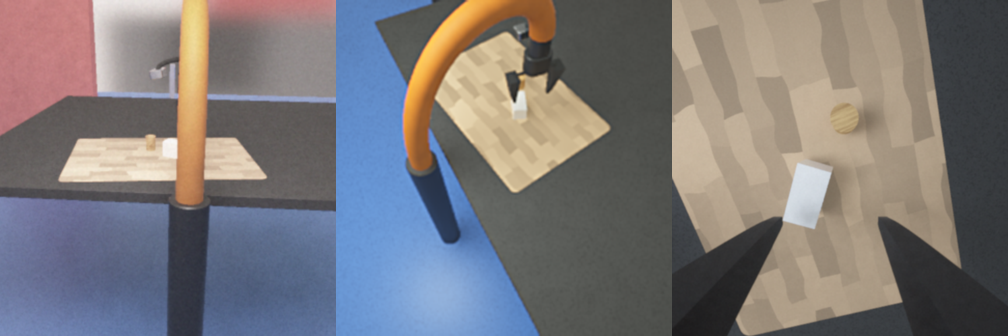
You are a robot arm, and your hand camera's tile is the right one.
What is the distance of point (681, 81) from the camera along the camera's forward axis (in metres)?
0.208

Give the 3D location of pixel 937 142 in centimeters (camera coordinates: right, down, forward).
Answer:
(13.3, -3.5, 21.5)

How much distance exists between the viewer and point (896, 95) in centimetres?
20.7

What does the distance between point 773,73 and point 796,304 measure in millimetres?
344

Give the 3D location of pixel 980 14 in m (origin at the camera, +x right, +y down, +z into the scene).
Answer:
(0.168, -0.184, 0.192)

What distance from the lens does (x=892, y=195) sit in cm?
22.8

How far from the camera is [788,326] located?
266 millimetres

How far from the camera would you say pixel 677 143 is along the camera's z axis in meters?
0.221

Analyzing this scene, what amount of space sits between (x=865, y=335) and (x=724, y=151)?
367 millimetres

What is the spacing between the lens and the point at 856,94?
0.207 meters

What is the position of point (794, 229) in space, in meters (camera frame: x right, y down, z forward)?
(-0.067, 0.091, 0.238)

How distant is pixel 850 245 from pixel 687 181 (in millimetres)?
249

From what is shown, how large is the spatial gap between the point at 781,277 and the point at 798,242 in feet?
0.222

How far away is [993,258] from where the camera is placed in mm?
242

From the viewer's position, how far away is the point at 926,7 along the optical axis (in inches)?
7.53

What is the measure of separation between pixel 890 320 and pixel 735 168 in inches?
13.49

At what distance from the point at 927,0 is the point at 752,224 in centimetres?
36.7

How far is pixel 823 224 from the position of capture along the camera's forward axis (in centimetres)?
23.6
